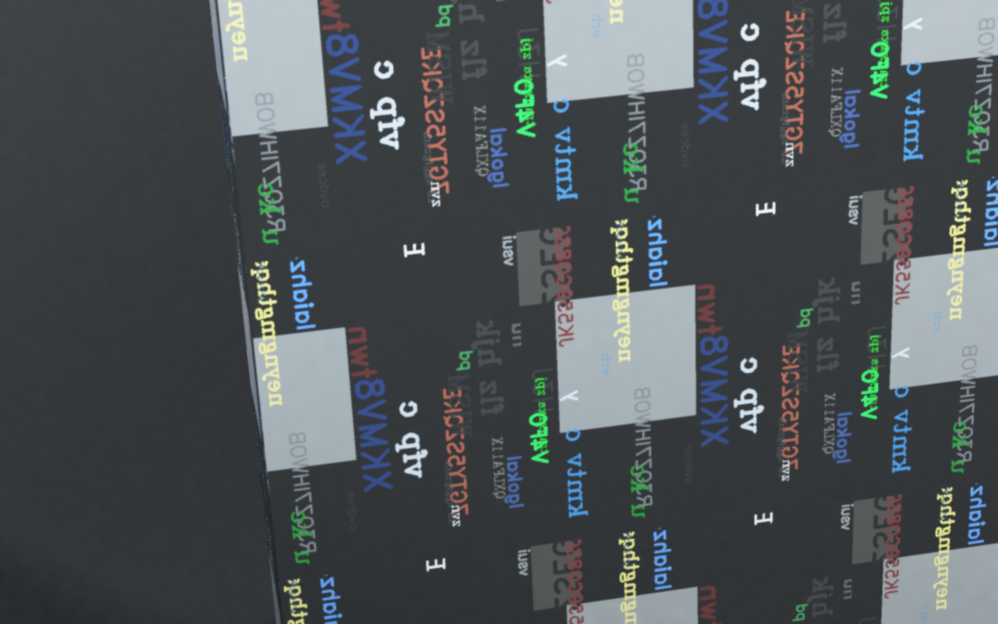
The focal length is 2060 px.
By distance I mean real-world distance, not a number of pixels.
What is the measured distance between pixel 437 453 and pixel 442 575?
0.111ft

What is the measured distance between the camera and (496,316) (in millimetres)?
481

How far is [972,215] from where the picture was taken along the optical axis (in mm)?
495

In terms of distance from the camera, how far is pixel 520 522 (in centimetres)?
50.5

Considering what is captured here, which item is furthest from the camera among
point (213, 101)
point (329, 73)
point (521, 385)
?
point (213, 101)

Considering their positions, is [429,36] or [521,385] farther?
[521,385]

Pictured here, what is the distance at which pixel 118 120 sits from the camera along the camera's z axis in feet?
2.138

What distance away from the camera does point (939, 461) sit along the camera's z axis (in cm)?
52.1

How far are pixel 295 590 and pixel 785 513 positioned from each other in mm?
124

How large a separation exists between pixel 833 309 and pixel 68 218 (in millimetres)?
268

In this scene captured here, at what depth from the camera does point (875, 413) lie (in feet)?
1.678

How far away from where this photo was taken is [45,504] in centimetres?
67.9

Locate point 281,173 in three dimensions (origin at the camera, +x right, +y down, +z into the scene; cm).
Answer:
(-4.8, -3.1, 45.7)

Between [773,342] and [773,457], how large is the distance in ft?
0.104

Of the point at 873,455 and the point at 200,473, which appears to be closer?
the point at 873,455

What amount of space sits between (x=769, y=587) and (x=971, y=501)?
2.22 inches

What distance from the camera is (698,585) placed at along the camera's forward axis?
1.712 feet

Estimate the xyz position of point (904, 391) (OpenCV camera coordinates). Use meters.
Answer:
(0.100, 0.020, 0.511)

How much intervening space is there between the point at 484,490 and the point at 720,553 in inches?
2.57

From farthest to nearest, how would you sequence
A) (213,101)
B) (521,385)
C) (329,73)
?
(213,101)
(521,385)
(329,73)

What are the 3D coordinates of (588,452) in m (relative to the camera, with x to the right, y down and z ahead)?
(0.022, 0.034, 0.500)

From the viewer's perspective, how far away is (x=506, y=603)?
513 millimetres

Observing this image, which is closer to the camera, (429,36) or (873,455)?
(429,36)
